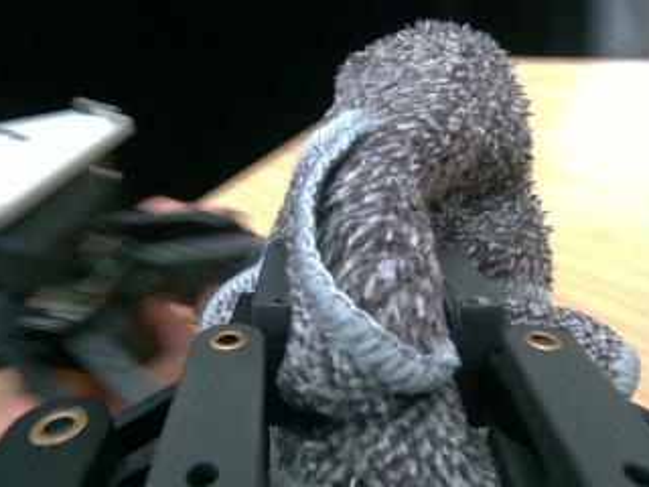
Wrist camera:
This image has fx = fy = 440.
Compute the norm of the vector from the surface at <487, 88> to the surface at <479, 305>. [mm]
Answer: 50
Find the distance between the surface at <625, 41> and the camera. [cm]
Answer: 140.5
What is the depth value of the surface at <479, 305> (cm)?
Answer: 7.4
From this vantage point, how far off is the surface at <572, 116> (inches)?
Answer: 15.7
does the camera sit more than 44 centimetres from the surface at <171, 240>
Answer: No.
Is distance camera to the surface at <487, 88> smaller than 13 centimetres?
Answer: Yes.
